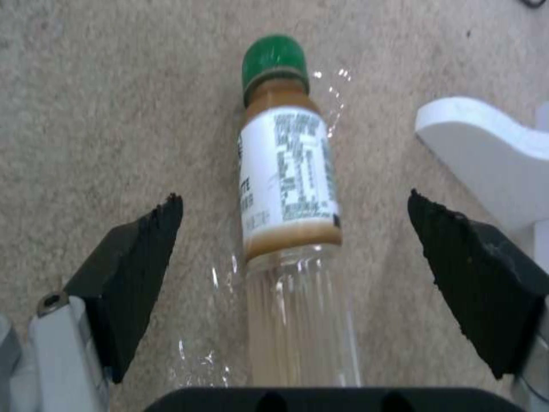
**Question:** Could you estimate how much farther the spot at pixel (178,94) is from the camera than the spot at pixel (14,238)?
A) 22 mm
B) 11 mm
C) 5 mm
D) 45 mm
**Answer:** D) 45 mm

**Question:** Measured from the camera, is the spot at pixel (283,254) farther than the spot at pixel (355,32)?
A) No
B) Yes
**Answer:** A) No

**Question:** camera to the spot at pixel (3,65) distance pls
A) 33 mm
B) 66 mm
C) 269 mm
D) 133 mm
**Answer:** D) 133 mm

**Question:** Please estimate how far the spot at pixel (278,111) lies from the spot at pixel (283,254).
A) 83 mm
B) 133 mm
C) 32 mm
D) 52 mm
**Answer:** D) 52 mm

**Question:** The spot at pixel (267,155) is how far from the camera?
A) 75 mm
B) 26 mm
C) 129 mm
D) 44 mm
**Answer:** C) 129 mm

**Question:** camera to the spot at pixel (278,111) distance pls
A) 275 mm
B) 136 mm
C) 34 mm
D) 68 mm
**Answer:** B) 136 mm

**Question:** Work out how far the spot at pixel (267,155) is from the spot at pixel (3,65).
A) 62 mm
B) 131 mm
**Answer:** B) 131 mm

